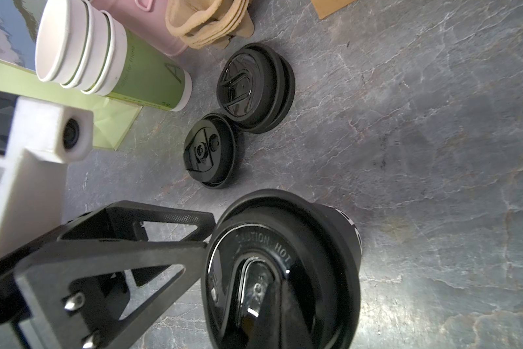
### closest to fingertips? the black lid seen at (x=210, y=144) / the pink cup seen at (x=127, y=0)
The black lid.

